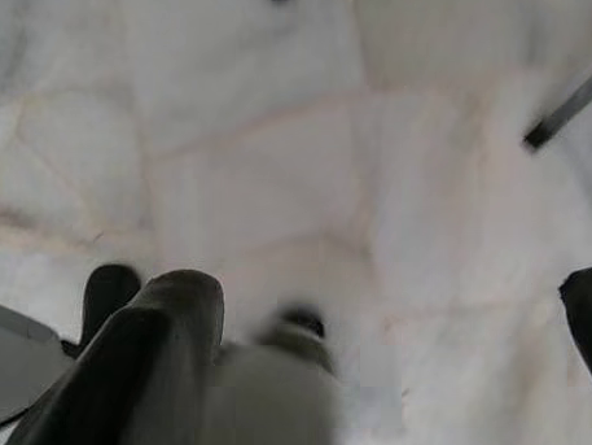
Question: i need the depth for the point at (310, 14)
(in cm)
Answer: 67.3 cm

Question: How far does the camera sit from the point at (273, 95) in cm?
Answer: 67.2 cm

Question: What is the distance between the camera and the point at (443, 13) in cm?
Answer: 66.7 cm

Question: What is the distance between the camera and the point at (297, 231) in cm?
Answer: 66.3 cm

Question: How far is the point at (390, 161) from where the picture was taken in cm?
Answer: 66.2 cm

